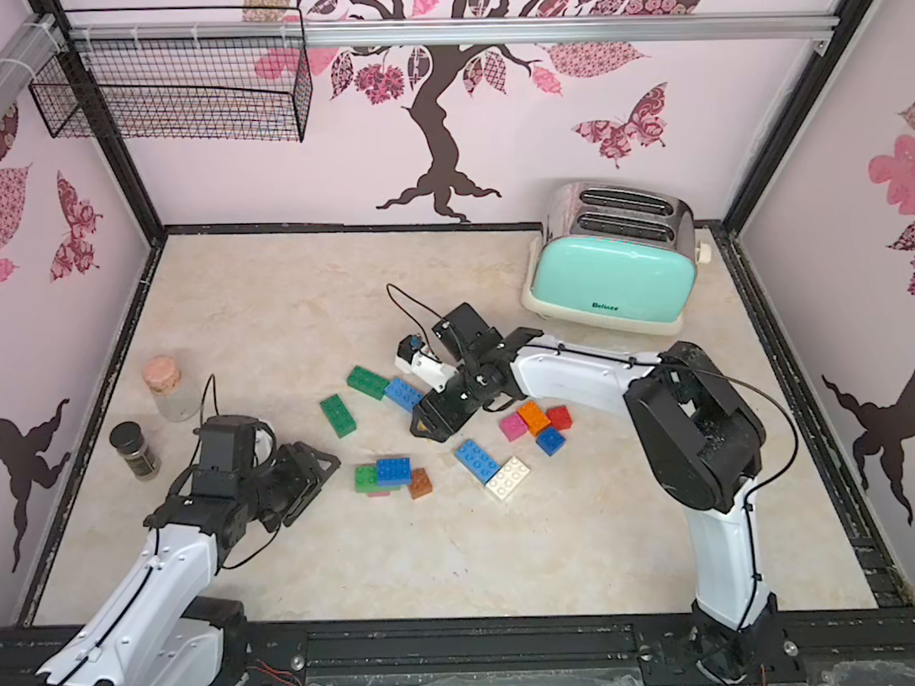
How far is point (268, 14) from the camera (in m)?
0.939
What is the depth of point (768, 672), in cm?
73.4
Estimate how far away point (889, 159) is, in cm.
87.8
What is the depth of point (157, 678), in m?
0.544
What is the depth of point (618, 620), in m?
0.791
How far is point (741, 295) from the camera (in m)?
1.140
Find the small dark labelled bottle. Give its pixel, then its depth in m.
(127, 437), 0.838 m
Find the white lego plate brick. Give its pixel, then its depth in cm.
(507, 478), 88.6 cm
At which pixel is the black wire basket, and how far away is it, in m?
(241, 93), 0.832 m
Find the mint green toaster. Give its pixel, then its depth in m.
(620, 258), 0.957 m
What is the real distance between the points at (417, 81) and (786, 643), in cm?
96.4
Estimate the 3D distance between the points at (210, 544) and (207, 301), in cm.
60.8
